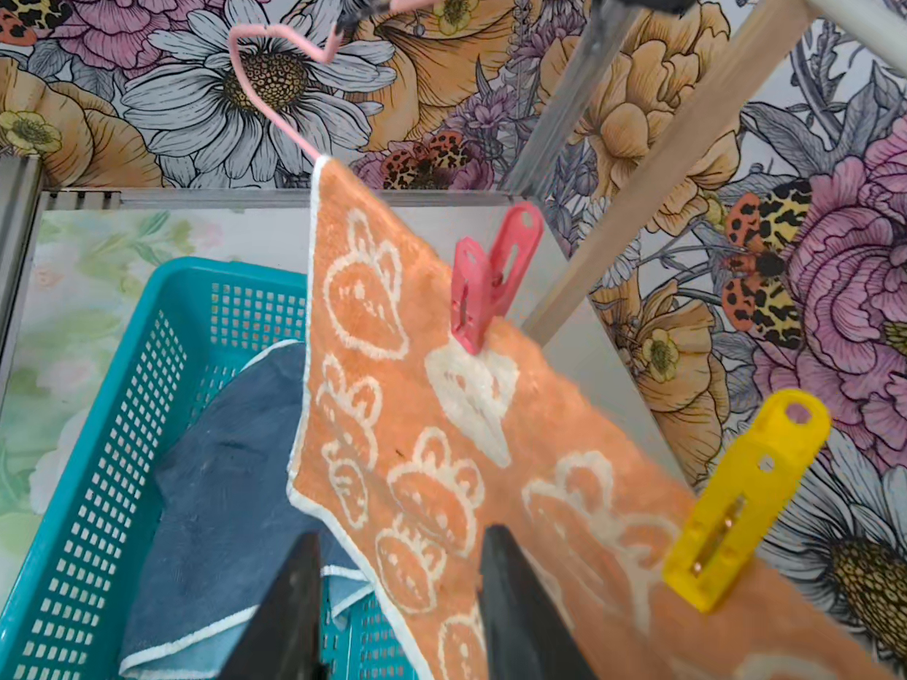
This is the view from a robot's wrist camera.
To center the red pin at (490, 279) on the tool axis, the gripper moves 1.0 inches to the right and 0.7 inches up.
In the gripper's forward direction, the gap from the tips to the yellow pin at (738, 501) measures 0.4 inches.
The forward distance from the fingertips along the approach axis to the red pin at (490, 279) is 2.9 inches.
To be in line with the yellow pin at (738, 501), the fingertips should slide 2.8 inches to the right.
